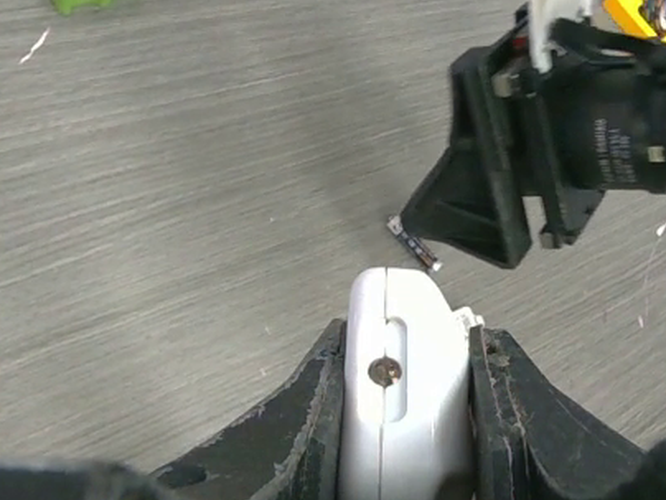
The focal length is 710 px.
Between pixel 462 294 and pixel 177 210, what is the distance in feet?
0.587

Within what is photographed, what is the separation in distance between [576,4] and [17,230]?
0.274 metres

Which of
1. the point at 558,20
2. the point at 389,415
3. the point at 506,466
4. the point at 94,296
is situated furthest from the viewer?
the point at 94,296

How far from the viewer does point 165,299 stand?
0.376m

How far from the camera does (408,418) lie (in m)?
0.105

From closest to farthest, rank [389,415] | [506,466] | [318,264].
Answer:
[506,466] → [389,415] → [318,264]

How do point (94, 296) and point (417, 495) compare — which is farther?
point (94, 296)

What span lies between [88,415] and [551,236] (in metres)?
0.228

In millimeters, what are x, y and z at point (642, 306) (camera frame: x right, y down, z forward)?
(231, 42, 505)

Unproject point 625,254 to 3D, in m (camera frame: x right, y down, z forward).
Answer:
(0.222, 0.004, 0.513)

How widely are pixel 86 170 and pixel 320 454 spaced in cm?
32.0

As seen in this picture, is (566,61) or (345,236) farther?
(345,236)

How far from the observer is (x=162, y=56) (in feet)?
1.359

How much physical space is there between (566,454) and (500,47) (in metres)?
0.235

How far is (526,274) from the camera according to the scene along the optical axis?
471 mm

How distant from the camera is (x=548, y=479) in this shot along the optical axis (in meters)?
0.067

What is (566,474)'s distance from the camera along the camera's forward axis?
6.9 centimetres

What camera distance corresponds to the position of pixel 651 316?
0.506 meters

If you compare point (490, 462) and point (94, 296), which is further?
point (94, 296)

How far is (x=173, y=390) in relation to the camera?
365 millimetres

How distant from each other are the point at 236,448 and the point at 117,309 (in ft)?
0.965

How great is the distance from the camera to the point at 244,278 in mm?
395

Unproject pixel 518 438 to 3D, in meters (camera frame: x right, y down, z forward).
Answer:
(0.023, 0.023, 0.086)
